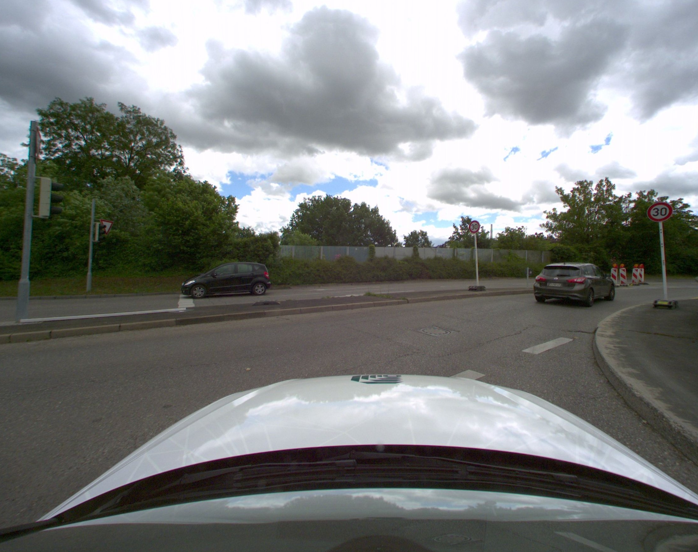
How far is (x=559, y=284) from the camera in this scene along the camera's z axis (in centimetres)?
1000

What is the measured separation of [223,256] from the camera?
1888 centimetres

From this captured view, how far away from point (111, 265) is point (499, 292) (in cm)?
1991

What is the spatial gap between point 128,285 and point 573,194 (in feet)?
131

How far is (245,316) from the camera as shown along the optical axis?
8.23 metres

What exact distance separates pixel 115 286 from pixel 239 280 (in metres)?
6.62

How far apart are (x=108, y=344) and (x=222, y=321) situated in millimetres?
2285

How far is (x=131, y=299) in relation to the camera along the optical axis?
14.5 meters

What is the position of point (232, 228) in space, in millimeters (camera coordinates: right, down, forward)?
(-7841, -3220, 21321)

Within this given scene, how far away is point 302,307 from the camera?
29.9 feet

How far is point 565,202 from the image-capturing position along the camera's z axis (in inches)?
1274

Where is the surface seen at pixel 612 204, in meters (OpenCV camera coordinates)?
(28.13, -7.52, 30.26)

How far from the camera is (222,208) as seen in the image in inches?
786

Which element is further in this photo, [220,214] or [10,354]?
[220,214]

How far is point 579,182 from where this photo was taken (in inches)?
1247

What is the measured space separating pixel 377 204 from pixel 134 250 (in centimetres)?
4037

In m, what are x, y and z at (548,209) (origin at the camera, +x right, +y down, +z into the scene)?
(22.13, -7.21, 32.03)

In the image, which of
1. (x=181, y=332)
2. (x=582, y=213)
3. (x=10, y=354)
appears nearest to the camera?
(x=10, y=354)

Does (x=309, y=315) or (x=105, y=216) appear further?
(x=105, y=216)

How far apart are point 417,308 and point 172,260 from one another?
1541 cm

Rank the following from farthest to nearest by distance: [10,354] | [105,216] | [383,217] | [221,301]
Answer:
[383,217] > [105,216] > [221,301] > [10,354]

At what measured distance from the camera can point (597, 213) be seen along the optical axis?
31047 mm

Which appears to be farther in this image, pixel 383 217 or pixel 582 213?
pixel 383 217
